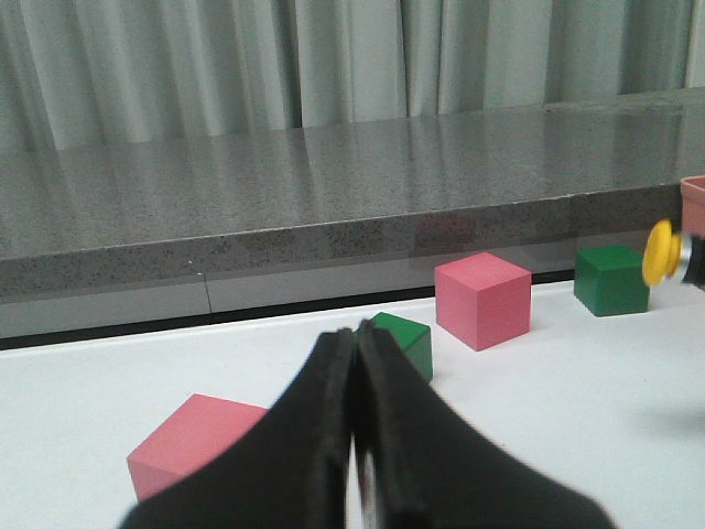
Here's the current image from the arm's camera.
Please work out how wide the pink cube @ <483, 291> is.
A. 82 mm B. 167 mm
A. 82 mm
